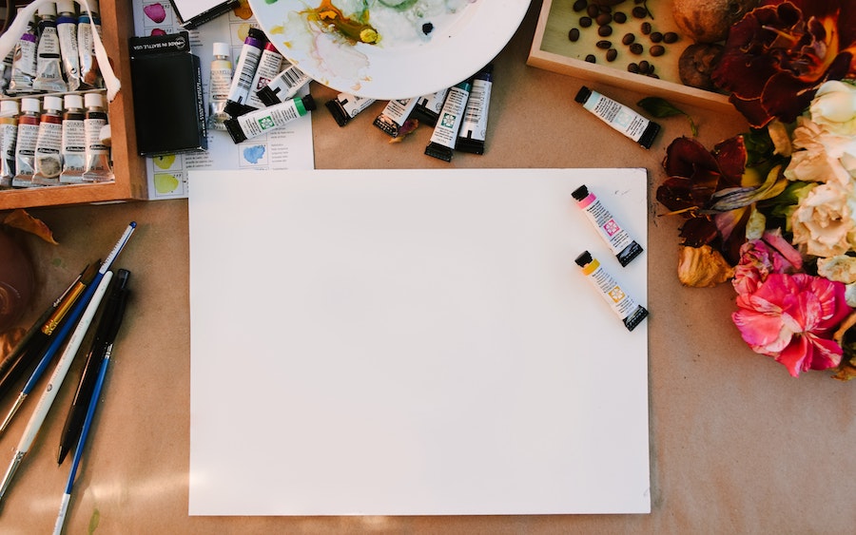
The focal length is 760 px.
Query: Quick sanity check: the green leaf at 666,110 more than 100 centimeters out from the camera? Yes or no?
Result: no
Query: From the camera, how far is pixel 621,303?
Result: 53.8 centimeters
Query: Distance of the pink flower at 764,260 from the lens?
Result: 50.0 centimeters
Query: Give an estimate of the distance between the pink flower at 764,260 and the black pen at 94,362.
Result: 46.8 centimeters
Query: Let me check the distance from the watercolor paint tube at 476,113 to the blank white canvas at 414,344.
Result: 17.2 centimeters
